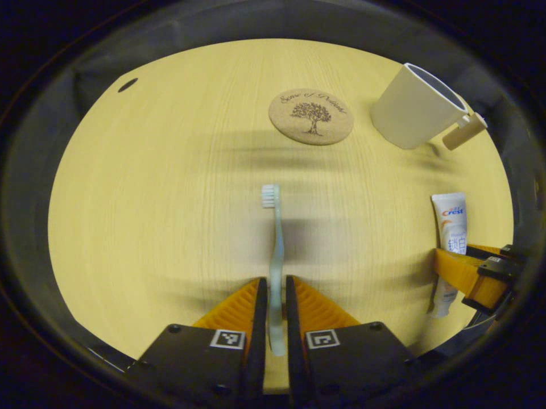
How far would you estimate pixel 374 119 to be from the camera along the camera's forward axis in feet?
0.541

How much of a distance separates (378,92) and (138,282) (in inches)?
16.10

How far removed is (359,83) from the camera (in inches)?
7.27

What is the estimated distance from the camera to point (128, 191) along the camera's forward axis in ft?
0.498

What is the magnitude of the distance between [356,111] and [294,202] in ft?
0.486

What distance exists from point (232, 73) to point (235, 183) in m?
0.190

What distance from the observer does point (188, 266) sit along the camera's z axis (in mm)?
140

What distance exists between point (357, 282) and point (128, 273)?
233 millimetres

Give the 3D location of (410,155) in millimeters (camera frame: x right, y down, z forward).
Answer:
(163, -68, 164)

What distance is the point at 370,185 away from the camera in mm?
155

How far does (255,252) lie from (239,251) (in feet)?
0.042

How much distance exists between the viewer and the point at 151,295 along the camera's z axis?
0.134m

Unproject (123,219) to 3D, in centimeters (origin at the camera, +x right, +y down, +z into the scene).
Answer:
(-16.1, 1.7, 14.6)

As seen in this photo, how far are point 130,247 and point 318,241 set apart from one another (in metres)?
0.187

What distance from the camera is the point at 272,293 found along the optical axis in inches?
4.90

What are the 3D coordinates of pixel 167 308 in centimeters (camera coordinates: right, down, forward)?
(-10.8, 11.8, 13.2)

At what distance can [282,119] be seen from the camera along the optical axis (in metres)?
0.164

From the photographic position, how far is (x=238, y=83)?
0.588 ft
